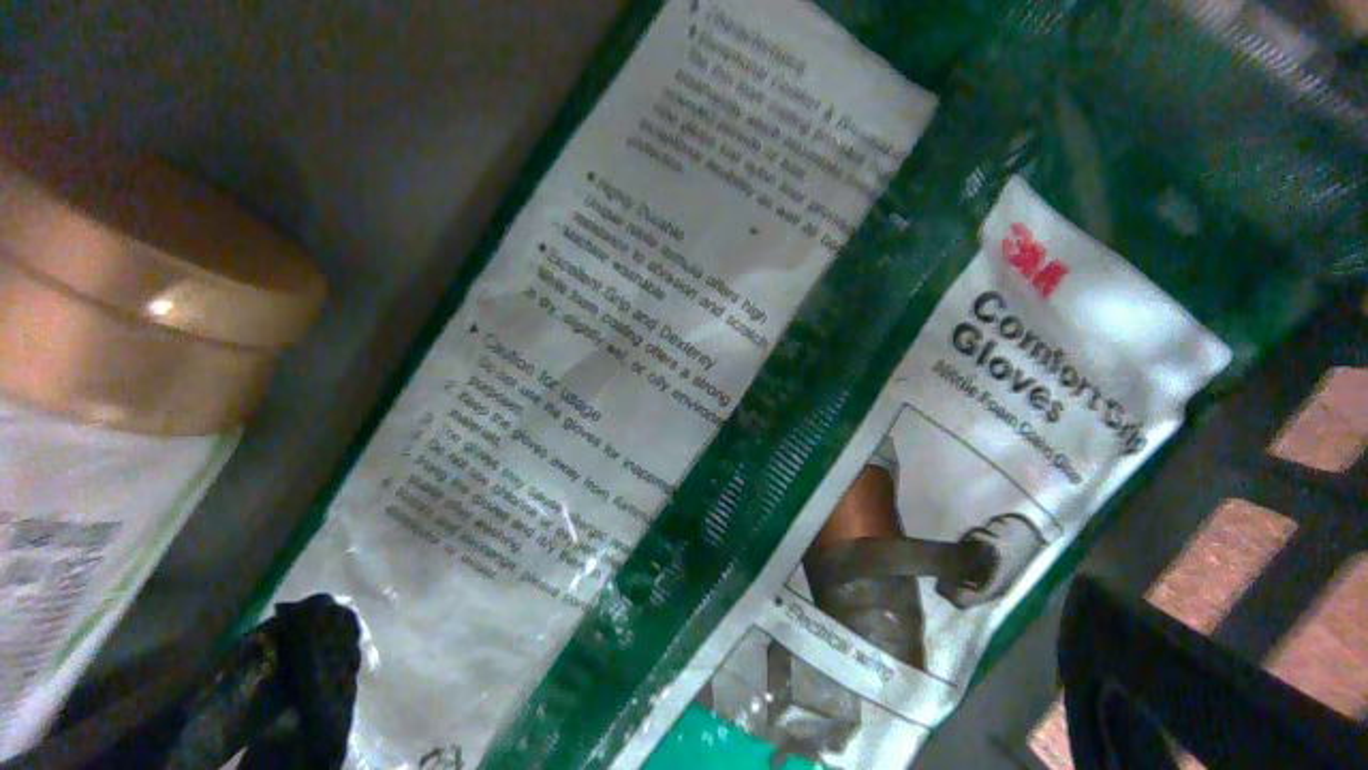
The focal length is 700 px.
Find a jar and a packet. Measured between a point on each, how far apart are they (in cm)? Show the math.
Jar: at (159, 296), depth ≈ 9.4 cm
Packet: at (529, 533), depth ≈ 12.7 cm
Difference in the image plane ≈ 5.8 cm
Depth difference = 12.7 - 9.4 = 3.3 cm
Straight-line distance = √(difference in the image plane² + depth difference²) = √(5.8² + 3.3²) = 6.7 cm
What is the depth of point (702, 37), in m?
0.122
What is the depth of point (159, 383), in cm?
9.7
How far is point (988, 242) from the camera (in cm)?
12.6
